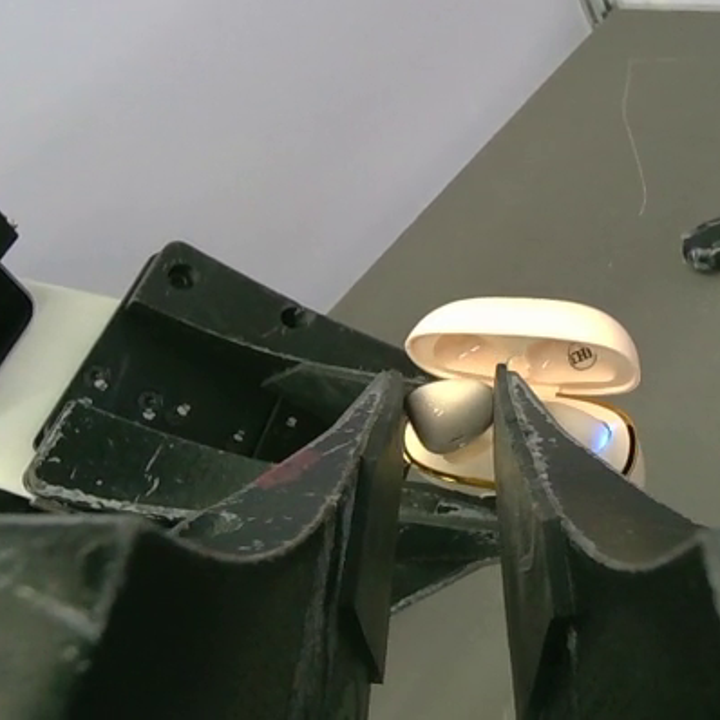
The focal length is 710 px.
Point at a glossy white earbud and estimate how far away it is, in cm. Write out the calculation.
Position in the image: (447, 415)
Opposite edges: (449, 380), (449, 453)
Apparent size = 453 − 380 = 73 px
True size ≈ 1.5 cm
Depth = focal length × true size / apparent size = 710 × 1.5 / 73 = 14.6 cm
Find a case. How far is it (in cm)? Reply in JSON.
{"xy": [599, 435], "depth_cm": 15.2}
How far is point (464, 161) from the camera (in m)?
0.825
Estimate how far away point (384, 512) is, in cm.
11.2
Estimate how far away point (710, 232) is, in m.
0.517
